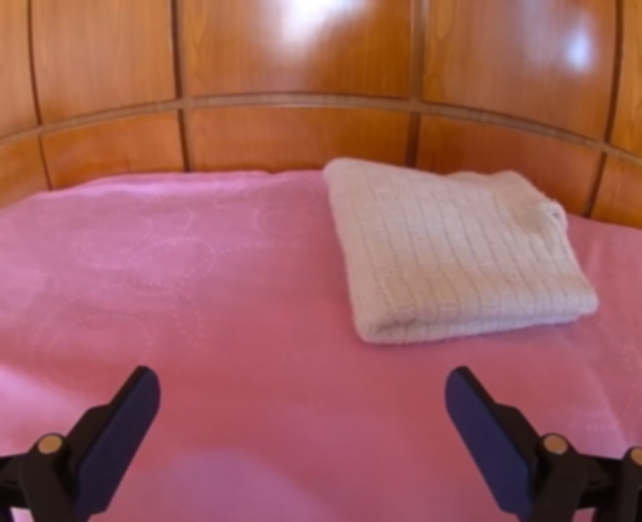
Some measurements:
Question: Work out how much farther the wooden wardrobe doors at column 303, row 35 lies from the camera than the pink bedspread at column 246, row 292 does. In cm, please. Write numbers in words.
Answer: Thirteen centimetres

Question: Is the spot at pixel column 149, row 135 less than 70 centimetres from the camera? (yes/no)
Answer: Yes

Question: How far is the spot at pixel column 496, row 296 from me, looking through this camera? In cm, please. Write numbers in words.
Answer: Twenty-five centimetres

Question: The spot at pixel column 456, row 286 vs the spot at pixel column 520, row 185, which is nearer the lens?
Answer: The spot at pixel column 456, row 286

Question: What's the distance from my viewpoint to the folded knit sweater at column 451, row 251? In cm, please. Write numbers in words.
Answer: Twenty-eight centimetres

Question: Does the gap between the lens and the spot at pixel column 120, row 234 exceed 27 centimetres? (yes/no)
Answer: Yes

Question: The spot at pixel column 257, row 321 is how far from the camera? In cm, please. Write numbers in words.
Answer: Twenty-eight centimetres

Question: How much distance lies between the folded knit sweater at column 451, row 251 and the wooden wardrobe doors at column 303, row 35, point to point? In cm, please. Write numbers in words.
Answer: Thirty-eight centimetres

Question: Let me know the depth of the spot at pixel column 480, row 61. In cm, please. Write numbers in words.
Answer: Forty-three centimetres

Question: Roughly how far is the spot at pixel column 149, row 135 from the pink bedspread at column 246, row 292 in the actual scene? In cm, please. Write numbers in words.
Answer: Thirty-nine centimetres

